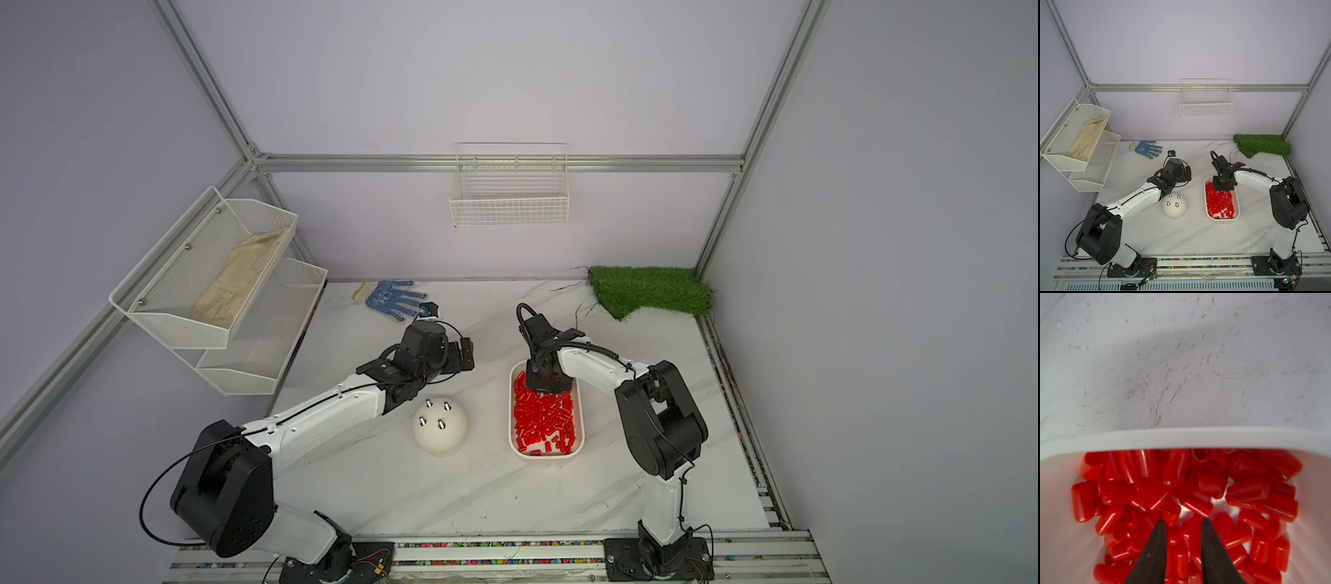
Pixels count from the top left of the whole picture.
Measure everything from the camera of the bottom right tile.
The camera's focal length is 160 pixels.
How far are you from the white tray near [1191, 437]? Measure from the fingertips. 67 millimetres.
